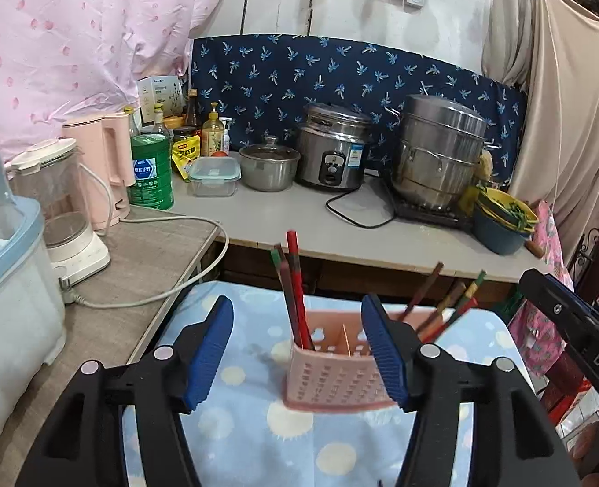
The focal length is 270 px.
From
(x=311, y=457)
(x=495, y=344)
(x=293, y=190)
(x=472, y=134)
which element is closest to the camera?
(x=311, y=457)

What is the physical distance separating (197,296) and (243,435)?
27.2cm

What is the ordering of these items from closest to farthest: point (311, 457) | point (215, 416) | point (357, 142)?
1. point (311, 457)
2. point (215, 416)
3. point (357, 142)

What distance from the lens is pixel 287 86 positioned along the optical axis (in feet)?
2.99

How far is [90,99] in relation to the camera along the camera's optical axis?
0.46 meters

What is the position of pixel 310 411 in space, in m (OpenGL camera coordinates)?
(0.016, -0.228, -0.316)

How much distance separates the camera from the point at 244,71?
0.89 meters

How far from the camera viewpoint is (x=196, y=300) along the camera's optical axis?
0.46 metres

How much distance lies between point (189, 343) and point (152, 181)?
60.0cm

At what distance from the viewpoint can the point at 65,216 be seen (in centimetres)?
39.6

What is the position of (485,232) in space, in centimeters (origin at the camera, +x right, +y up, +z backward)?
(56.5, 2.4, -68.1)

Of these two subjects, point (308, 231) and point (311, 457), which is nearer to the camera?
point (311, 457)

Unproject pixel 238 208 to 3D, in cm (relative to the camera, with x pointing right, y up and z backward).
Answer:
(-15.9, 9.0, -69.0)

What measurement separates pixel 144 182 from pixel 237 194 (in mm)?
278

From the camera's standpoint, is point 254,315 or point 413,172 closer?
point 254,315

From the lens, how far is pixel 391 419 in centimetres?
30.7

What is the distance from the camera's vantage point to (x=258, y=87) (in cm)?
92.9

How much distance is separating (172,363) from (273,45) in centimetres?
107.7

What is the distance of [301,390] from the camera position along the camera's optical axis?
29.0 centimetres

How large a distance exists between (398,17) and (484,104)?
511 millimetres

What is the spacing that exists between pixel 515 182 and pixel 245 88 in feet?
3.89

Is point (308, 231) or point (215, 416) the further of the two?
point (308, 231)

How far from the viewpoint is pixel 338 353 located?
1.018 feet
